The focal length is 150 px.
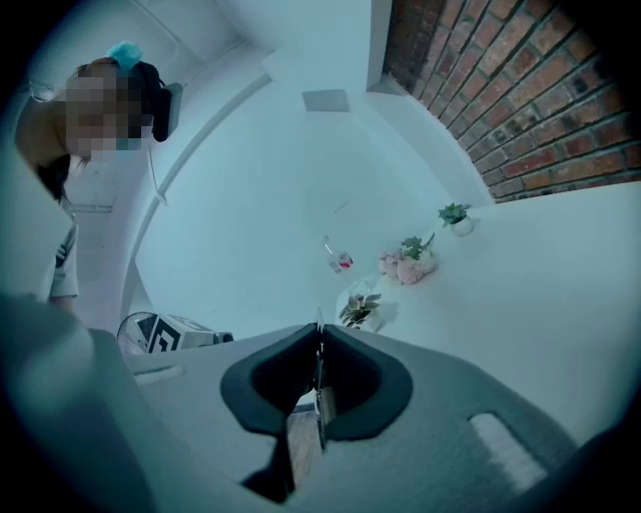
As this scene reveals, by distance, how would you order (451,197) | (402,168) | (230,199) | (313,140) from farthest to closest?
(230,199) > (313,140) > (402,168) > (451,197)

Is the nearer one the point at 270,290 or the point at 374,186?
the point at 374,186

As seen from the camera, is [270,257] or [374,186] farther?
[270,257]

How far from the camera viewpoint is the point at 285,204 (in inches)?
28.68

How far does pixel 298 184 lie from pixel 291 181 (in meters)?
0.042

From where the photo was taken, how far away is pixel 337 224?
69.5 centimetres

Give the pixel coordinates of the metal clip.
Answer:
[322,392]

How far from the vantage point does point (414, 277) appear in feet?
1.051

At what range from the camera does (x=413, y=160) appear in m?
0.521

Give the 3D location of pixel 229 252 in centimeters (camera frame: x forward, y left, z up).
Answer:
(80.9, 52.4, -0.3)

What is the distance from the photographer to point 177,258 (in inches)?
35.71

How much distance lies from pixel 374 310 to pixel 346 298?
0.276 metres

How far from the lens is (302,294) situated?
0.751m

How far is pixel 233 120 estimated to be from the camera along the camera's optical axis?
74.0 cm

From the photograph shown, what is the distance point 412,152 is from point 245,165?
2.746 ft

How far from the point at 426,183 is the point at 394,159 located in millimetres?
189

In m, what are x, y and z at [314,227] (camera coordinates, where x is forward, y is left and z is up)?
(0.714, 0.025, 0.116)

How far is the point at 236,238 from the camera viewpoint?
0.792 meters
